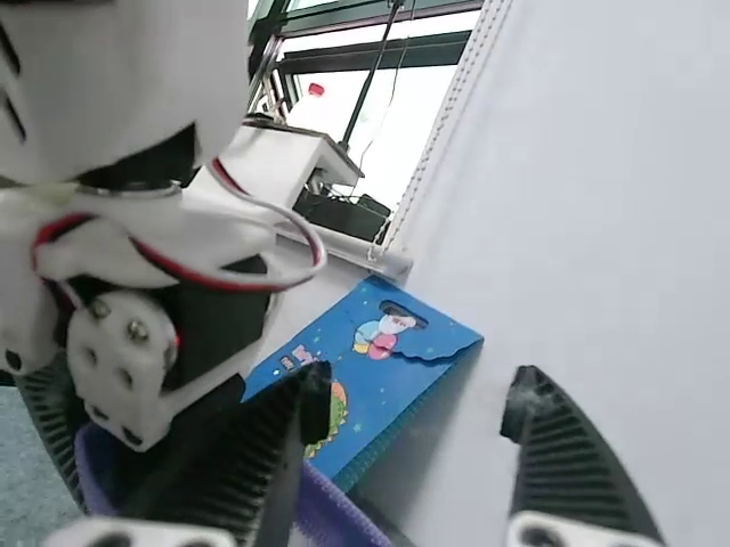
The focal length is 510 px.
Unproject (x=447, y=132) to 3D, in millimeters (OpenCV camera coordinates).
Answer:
(91, -180, 656)

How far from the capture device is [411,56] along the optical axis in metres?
1.036

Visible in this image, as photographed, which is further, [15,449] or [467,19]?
[467,19]

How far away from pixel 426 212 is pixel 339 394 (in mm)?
249

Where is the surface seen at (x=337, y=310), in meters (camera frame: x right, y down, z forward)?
(-0.047, 0.044, 0.619)

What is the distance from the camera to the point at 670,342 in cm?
42.5

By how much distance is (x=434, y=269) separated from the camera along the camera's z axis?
60.1 cm

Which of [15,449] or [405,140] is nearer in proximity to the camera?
[15,449]

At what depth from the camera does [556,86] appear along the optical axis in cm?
57.3

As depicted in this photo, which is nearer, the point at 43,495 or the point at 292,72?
the point at 43,495

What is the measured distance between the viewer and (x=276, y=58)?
1.421 meters

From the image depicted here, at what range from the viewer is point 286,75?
4.553 feet

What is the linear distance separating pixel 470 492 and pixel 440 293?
0.209 m

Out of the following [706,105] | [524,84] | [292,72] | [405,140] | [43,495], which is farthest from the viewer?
[292,72]

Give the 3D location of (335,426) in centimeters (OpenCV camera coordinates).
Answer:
(-3.9, 14.9, 50.1)

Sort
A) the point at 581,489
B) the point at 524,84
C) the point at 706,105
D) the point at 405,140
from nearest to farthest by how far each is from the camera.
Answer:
1. the point at 581,489
2. the point at 706,105
3. the point at 524,84
4. the point at 405,140

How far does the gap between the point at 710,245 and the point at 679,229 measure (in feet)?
0.092

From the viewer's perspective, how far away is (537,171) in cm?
55.4

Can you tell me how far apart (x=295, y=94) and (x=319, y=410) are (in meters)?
1.353

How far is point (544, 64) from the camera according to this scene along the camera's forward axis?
59.3 centimetres

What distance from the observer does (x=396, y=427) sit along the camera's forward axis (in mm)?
494

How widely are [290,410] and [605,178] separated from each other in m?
0.480

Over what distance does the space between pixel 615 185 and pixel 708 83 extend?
0.118m
